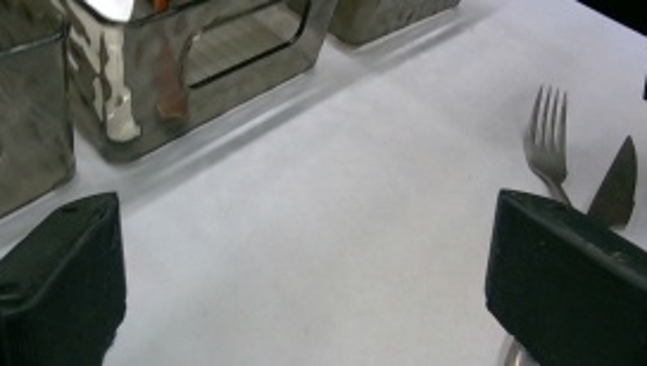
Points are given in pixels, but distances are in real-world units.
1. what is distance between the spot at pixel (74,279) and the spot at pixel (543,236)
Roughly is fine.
Roughly 7 cm in a straight line.
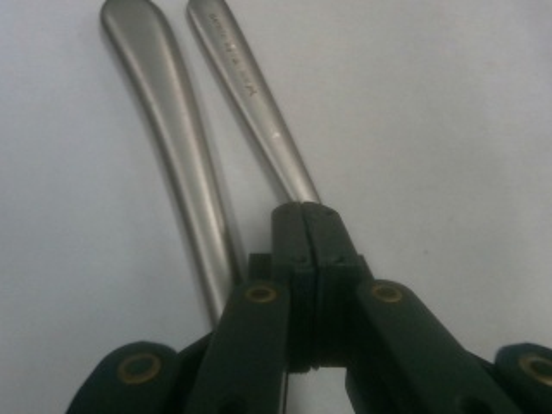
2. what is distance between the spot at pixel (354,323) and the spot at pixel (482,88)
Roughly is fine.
Roughly 10 cm in a straight line.
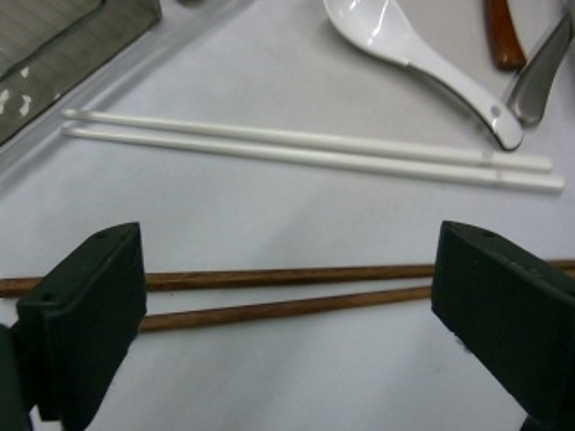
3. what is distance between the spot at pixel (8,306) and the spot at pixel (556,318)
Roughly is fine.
Roughly 19 cm in a straight line.
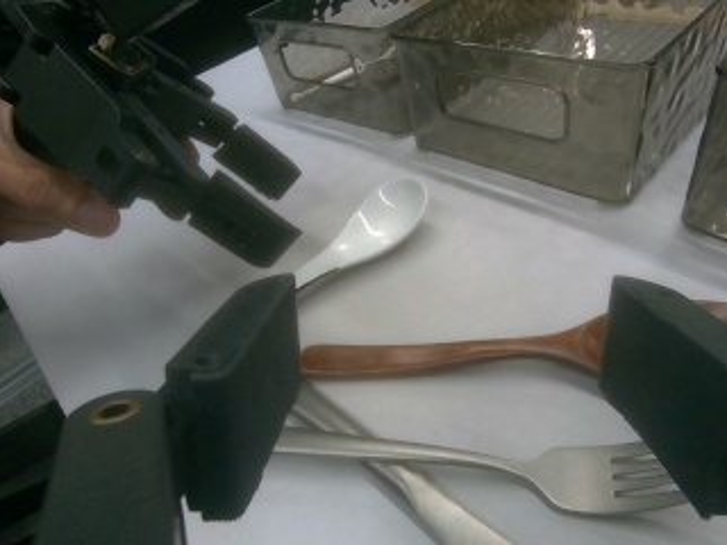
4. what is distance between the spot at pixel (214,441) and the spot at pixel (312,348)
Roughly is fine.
Roughly 15 cm in a straight line.
